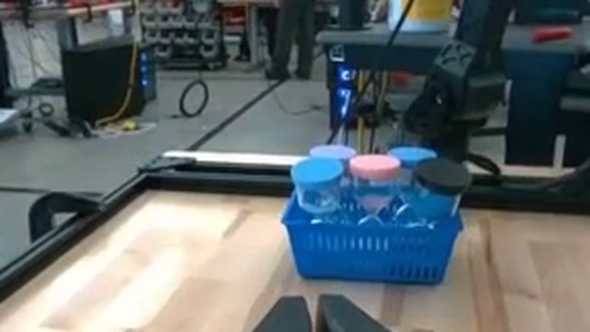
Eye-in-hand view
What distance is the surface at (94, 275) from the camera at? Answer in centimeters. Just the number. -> 59.3
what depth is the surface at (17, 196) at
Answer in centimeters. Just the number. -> 324.0
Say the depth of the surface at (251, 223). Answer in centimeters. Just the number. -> 71.4
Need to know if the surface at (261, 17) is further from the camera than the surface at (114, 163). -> Yes.
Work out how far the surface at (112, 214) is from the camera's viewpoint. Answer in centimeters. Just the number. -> 73.6
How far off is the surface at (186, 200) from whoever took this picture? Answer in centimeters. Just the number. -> 78.8
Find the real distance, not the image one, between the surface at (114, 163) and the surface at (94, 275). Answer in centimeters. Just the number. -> 328.0
